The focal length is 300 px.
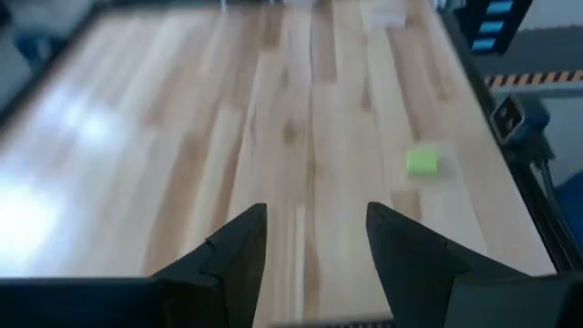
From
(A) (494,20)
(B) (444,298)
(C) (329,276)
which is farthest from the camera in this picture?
(A) (494,20)

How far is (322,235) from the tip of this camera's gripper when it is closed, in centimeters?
20.6

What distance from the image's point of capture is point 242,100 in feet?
1.464

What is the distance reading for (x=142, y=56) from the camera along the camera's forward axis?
1.807 ft

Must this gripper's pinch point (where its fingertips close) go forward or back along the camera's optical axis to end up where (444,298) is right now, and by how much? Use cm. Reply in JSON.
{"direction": "back", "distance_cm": 4.8}

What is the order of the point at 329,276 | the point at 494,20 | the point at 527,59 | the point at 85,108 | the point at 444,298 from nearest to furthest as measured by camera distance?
1. the point at 444,298
2. the point at 329,276
3. the point at 85,108
4. the point at 494,20
5. the point at 527,59

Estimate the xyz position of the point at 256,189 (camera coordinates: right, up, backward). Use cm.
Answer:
(-4.4, -2.8, -35.0)

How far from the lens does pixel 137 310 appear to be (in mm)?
36

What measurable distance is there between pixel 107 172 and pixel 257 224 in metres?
0.388

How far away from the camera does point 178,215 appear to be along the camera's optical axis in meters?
0.341

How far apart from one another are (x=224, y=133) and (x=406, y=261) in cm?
36.3

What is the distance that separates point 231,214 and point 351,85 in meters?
0.256

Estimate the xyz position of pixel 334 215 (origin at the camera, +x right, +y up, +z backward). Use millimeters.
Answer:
(45, -53, -319)

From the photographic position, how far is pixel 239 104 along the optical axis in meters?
0.442

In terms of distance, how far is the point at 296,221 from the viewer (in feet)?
1.049

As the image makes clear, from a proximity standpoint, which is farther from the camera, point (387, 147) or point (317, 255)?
point (387, 147)

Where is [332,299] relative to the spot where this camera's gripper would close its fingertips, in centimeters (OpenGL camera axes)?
(2.6, -10.3, -16.1)

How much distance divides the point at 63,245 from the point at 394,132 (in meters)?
0.418

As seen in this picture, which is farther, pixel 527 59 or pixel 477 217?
pixel 527 59

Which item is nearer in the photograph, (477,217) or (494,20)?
(477,217)

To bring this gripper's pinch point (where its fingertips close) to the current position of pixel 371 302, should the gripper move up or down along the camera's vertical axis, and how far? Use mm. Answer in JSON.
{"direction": "down", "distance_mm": 104}

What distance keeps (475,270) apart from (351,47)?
489 mm

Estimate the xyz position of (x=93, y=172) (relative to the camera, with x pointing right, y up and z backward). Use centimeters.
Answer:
(-27.0, -0.8, -39.5)

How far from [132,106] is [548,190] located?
560mm

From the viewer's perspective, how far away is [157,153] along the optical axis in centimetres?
40.2

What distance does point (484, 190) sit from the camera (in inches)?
12.40

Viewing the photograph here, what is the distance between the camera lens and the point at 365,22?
1.753ft
